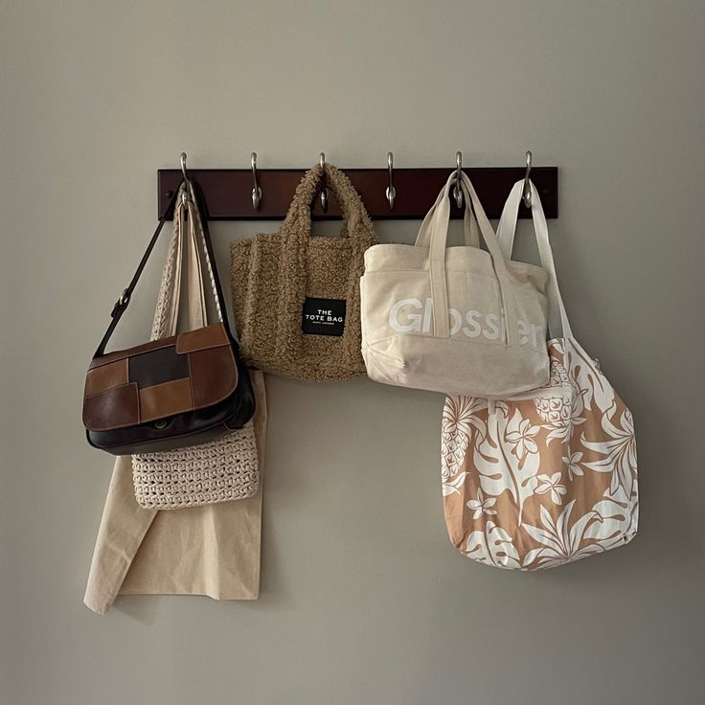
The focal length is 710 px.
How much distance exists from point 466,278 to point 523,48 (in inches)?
18.6

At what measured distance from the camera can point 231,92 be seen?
4.10 ft

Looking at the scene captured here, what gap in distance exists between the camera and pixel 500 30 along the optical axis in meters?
1.27

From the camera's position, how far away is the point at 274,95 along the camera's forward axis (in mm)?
1249

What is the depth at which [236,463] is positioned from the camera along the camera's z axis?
1156 mm

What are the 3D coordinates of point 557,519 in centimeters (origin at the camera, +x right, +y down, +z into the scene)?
(33, 27, 112)

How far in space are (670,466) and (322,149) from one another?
845mm

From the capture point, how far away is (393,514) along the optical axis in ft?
4.10

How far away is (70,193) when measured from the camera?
4.08 ft

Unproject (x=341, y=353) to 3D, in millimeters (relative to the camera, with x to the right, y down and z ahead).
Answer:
(-18, 2, 1162)

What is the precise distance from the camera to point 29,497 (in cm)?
124

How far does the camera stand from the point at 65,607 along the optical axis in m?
1.24

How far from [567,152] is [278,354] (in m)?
0.64

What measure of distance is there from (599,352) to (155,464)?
798 millimetres

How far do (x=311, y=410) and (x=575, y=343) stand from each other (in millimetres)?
468

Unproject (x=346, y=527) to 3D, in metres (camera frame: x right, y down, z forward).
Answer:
(-0.01, 0.31, 1.25)

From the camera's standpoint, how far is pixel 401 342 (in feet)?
3.44

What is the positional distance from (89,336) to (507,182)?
782mm
